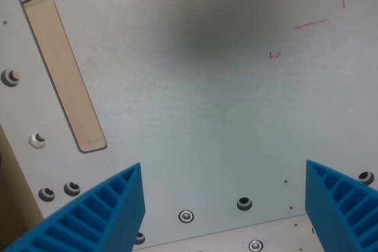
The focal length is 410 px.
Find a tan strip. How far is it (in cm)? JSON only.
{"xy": [61, 69], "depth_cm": 47.4}
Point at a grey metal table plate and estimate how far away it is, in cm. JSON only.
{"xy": [218, 109], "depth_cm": 49.8}
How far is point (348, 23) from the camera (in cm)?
45.4
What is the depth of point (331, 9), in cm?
44.7
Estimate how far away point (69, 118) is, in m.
0.502
